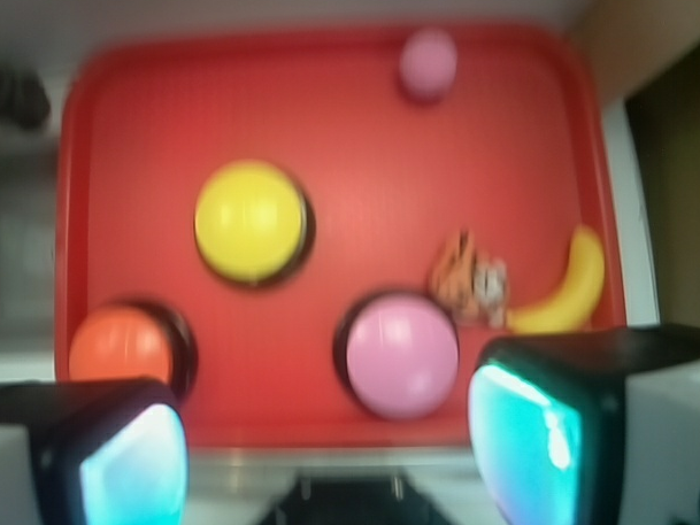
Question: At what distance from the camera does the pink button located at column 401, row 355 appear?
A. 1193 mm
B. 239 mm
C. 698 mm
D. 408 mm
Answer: B.

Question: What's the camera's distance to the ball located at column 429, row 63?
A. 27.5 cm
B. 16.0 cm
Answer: A.

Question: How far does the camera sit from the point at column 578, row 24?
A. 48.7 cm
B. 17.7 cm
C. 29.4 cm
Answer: C.

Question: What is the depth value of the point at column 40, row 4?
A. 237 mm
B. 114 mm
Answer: A.

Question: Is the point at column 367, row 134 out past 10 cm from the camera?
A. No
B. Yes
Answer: B.

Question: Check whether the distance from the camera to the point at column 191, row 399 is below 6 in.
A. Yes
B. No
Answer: B.

